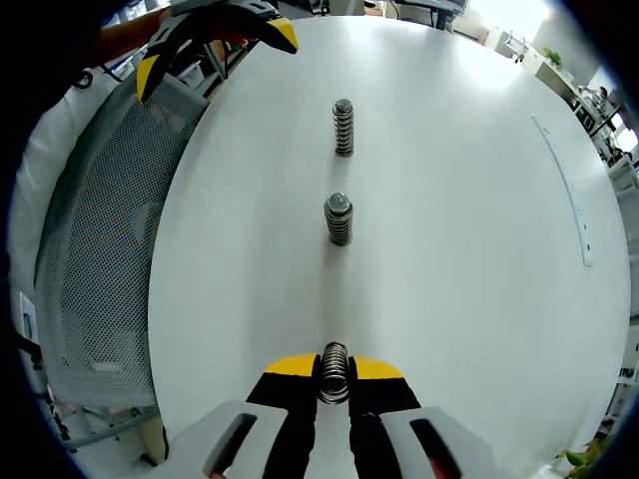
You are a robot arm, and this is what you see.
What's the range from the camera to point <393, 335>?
The camera is 14.3 centimeters from point <393, 335>.

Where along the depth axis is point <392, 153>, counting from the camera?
Approximately 17.5 centimeters.

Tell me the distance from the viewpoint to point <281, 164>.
Estimated at 17.9 centimeters.

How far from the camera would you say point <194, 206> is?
Point <194, 206> sits about 17.8 centimeters away.

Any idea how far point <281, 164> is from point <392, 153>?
Roughly 10.4 centimeters in a straight line.

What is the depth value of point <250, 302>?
I'd estimate 15.5 centimeters.

